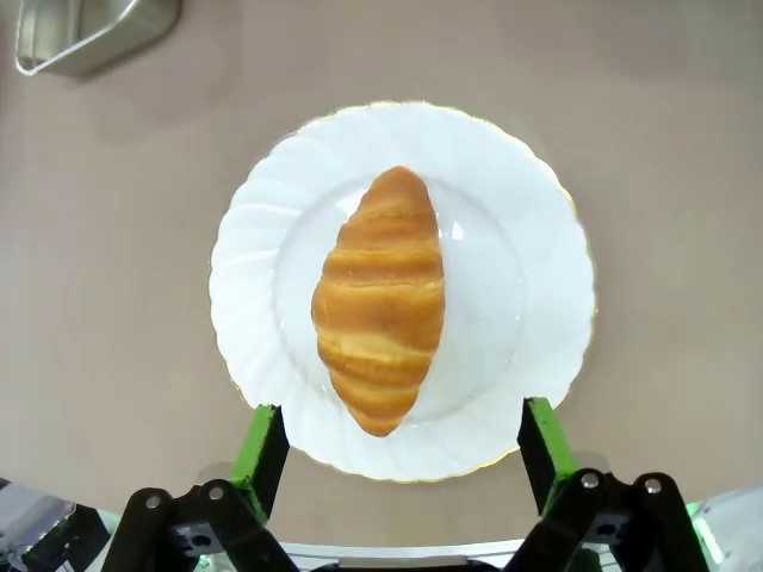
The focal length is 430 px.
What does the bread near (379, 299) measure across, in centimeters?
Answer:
around 6.5 centimeters
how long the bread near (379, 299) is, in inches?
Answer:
around 4.9 inches
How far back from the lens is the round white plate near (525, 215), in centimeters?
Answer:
around 21.8 centimeters
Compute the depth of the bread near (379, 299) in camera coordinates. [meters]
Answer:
around 0.203 meters
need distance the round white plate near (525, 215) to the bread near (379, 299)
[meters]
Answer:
around 0.090 meters
